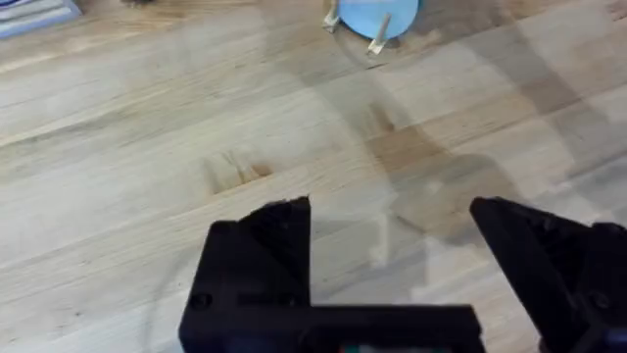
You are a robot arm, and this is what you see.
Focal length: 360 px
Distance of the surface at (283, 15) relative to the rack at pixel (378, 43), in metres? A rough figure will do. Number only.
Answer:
0.13
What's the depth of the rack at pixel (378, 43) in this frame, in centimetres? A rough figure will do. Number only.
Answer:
46
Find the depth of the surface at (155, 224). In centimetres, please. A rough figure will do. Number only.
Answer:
41
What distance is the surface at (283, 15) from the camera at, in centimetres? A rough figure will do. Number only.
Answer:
47
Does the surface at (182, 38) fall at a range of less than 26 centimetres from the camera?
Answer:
No
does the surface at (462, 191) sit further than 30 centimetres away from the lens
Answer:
Yes
